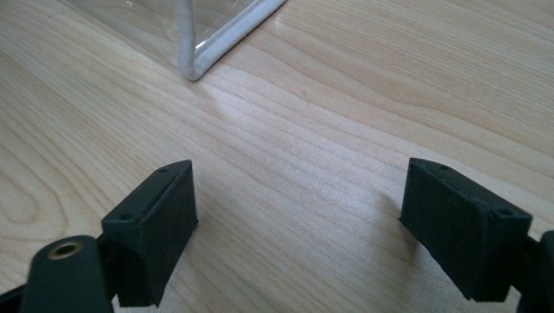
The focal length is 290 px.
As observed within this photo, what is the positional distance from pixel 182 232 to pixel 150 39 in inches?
4.63

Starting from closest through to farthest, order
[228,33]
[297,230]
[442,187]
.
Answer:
[442,187] < [297,230] < [228,33]

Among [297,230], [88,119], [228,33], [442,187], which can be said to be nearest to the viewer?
[442,187]

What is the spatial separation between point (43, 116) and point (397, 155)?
0.15 m

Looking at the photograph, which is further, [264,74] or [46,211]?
[264,74]

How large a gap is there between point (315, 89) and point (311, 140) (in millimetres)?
29

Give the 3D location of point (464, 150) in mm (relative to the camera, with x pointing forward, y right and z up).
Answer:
(118, 79, 2)

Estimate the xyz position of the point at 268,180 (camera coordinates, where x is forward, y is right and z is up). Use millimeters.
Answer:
(111, -3, -10)

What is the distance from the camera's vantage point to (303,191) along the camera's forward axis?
109 millimetres

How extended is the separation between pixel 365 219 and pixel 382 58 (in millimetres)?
87

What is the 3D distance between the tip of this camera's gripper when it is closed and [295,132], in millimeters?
20

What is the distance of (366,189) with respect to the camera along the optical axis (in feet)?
0.36

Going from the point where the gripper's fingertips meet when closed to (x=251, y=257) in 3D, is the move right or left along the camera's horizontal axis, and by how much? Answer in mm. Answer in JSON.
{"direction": "left", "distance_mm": 17}

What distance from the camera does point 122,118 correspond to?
0.13 metres

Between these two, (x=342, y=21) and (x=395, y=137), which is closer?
(x=395, y=137)

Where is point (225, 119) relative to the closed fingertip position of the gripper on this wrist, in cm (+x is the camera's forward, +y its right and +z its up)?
(1.3, -3.1, 2.3)

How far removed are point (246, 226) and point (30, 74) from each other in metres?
0.13

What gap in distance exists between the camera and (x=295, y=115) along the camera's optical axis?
0.13 m

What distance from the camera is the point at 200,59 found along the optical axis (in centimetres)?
14.0

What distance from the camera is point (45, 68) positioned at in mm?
140

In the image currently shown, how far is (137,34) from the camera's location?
6.02 inches

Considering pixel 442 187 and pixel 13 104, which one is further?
pixel 13 104

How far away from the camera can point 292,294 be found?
92 mm

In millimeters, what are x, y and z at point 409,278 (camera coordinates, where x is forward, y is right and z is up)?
(94, 44, -41)

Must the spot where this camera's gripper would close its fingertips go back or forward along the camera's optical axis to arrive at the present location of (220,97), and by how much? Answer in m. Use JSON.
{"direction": "forward", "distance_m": 0.019}

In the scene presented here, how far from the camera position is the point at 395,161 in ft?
0.38

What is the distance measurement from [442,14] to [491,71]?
1.82 inches
